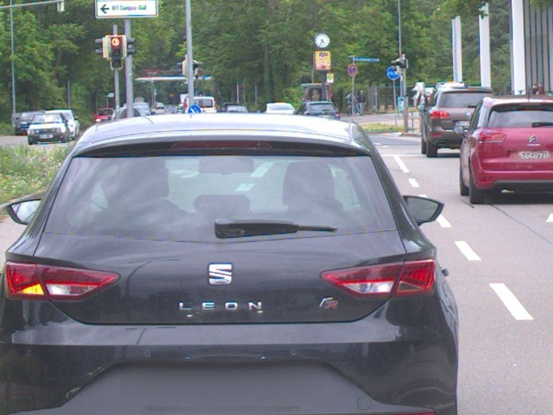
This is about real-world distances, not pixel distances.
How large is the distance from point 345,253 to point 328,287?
0.45 feet

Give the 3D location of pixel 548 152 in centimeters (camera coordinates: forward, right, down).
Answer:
(3219, 386, -78)

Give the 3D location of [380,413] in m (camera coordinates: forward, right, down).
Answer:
(7.33, 0.34, 0.66)

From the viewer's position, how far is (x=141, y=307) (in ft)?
24.3

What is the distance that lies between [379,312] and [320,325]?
0.21m

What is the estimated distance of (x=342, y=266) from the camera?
7.61 meters

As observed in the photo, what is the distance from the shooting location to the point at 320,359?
292 inches

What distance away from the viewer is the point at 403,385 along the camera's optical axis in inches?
291

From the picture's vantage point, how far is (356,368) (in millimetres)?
7501

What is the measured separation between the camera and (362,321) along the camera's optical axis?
7.43 metres

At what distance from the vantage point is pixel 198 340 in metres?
7.38

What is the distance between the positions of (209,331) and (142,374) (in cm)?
25

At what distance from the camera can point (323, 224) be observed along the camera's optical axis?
754 centimetres

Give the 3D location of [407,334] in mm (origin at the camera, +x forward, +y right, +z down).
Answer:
(7430, 427, 412)

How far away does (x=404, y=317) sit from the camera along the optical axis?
24.4ft
